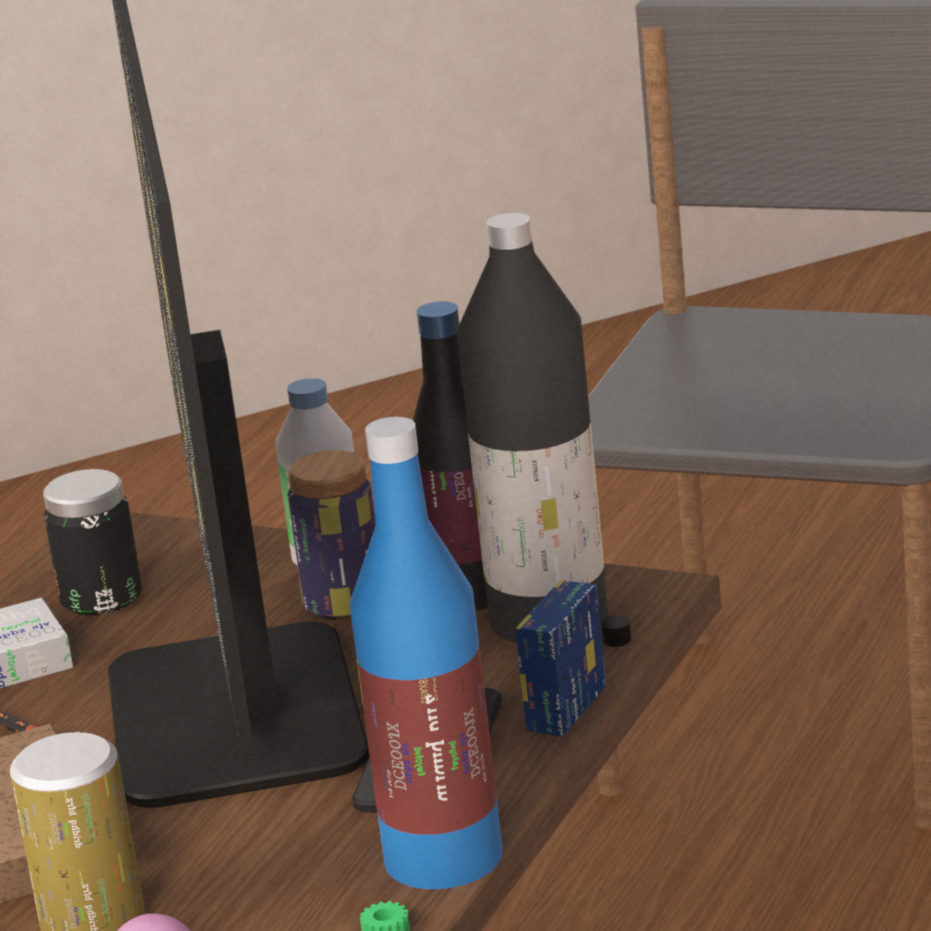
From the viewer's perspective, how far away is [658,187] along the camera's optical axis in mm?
3481

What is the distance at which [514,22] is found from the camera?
178.75 inches

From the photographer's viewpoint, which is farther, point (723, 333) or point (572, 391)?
point (723, 333)

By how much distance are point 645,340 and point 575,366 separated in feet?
4.800

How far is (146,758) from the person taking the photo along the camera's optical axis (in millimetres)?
1982

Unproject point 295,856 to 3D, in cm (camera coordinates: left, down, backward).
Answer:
(11.0, 25.3, -186.5)

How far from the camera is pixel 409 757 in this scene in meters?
1.776

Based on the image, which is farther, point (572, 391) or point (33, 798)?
point (572, 391)

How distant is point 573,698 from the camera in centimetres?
197.9

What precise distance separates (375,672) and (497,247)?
37.4 centimetres

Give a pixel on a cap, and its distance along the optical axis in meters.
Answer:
[616, 630], 2.074 meters

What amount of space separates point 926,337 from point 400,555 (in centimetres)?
177.1

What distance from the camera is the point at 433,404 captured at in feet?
6.880

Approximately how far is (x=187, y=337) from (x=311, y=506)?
1.671 feet

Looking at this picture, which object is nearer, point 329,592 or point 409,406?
point 329,592

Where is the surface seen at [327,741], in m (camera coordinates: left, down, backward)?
(0.095, 0.189, -1.978)

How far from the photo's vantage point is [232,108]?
4391 mm

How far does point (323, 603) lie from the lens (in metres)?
2.154
